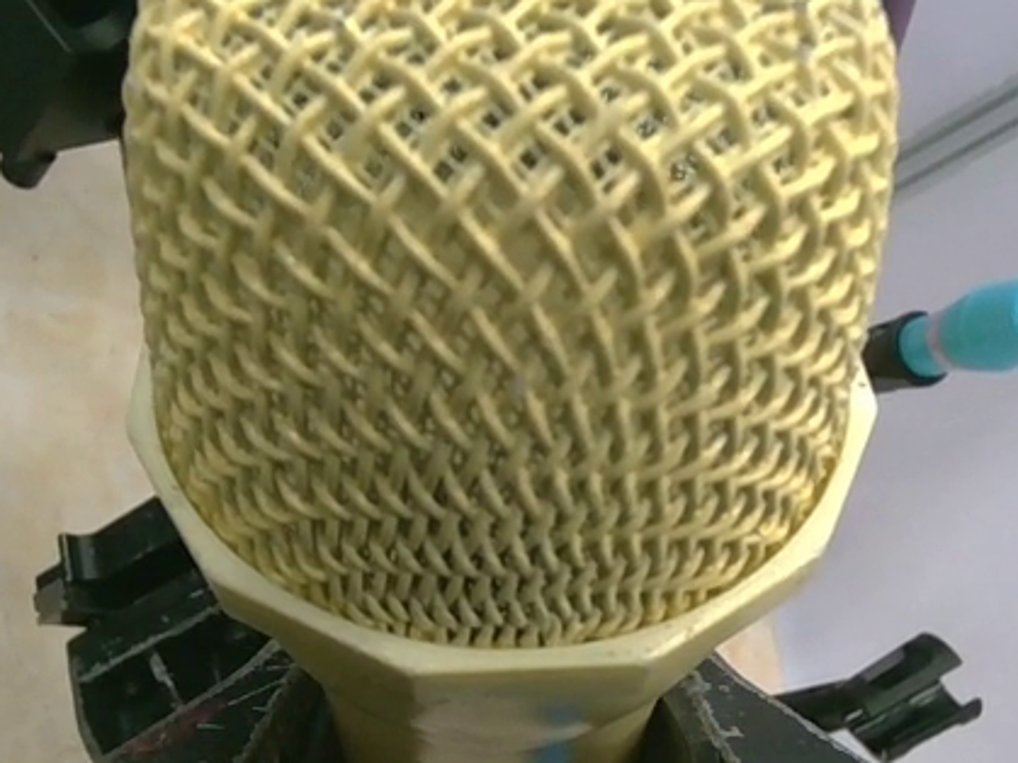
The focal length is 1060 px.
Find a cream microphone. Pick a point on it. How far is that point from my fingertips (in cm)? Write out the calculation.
Where the fingertips would meet: at (499, 618), depth: about 14.9 cm
Cream microphone: at (516, 100), depth: about 6.1 cm
Forward = object depth - fingertip depth = 6.1 - 14.9 = -8.8 cm
Right of the fingertips: about 0.3 cm
Down from the fingertips: about -4.2 cm
Total distance = sqrt(forward^2 + right^2 + down^2) = sqrt((-8.8)^2 + 0.3^2 + (-4.2)^2) = 9.8 cm
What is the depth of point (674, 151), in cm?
6.2
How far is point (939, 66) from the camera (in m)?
0.804
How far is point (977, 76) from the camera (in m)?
0.813
